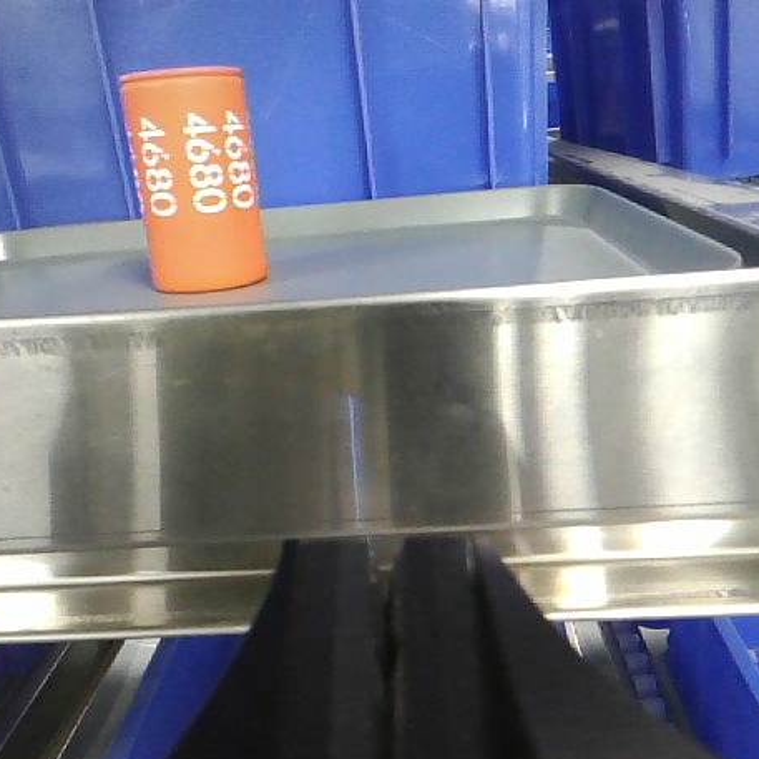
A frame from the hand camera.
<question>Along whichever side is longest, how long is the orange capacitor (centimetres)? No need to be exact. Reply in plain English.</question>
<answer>In the real world, the longest dimension of the orange capacitor is about 8cm.</answer>
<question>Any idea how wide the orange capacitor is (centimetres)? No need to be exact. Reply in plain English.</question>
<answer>A grasp on the orange capacitor requires a jaw opening of about 5cm.</answer>
